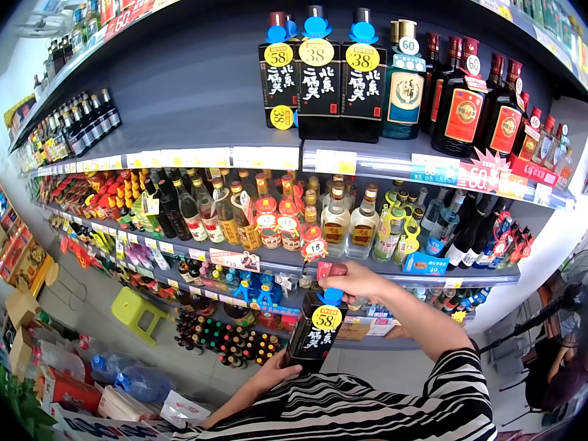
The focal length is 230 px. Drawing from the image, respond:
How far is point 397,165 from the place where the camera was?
0.368 metres

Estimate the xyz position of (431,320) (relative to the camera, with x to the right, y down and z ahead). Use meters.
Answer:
(0.231, 0.171, 0.303)

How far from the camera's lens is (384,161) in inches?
14.57

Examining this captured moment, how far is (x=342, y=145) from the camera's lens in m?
0.393

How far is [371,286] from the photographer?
358mm

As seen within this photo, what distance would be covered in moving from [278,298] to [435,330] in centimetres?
72.9

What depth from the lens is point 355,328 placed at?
3.443 feet

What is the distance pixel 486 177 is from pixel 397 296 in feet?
0.990

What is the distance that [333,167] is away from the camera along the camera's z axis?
39.3 cm

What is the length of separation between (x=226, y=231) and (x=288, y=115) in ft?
1.369

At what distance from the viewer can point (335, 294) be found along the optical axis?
0.387 m

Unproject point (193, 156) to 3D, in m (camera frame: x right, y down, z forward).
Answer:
(-0.218, -0.137, 0.441)

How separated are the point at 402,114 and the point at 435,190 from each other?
32.8 cm

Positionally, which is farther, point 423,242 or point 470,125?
point 423,242

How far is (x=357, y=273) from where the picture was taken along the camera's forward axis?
37.3 centimetres

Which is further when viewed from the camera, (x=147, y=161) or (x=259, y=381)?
(x=147, y=161)

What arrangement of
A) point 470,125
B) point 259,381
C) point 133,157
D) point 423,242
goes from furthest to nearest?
point 423,242, point 133,157, point 259,381, point 470,125

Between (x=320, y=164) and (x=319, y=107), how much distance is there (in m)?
0.103

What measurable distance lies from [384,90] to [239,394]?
0.658 m

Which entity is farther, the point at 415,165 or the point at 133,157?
the point at 133,157

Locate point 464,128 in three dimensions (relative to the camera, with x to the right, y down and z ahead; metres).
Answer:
(0.332, -0.176, 0.319)

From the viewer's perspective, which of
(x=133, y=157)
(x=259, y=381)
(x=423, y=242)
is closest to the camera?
(x=259, y=381)

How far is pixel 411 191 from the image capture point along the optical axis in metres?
0.590
